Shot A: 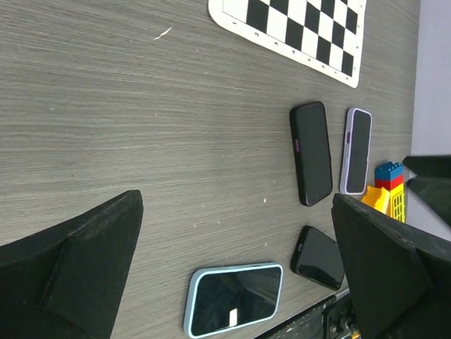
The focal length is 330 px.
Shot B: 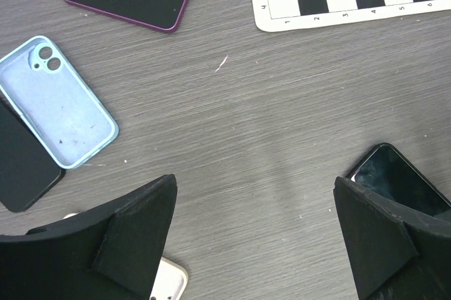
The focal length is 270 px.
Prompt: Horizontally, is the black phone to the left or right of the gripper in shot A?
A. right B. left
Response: A. right

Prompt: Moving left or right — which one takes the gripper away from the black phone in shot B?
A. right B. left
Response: A. right

